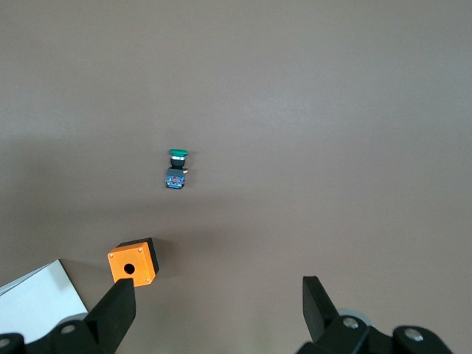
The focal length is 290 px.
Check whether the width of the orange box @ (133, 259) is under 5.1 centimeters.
no
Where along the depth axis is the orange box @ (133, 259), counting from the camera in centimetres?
55.8 centimeters
